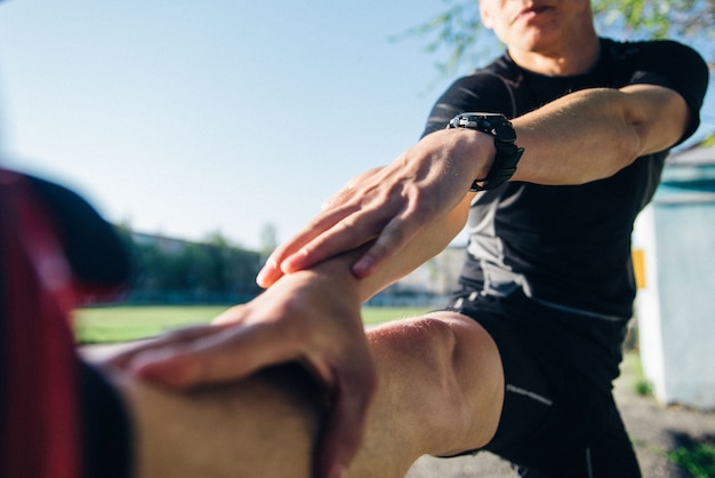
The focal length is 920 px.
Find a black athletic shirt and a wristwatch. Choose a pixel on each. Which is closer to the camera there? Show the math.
Black athletic shirt: pixel (568, 217), depth: about 127.8 cm
Wristwatch: pixel (500, 143), depth: about 99.2 cm
Compare the depths: 99.2 < 127.8
Answer: wristwatch
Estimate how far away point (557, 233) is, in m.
1.286
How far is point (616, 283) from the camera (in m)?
1.333
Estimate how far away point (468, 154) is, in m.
0.955
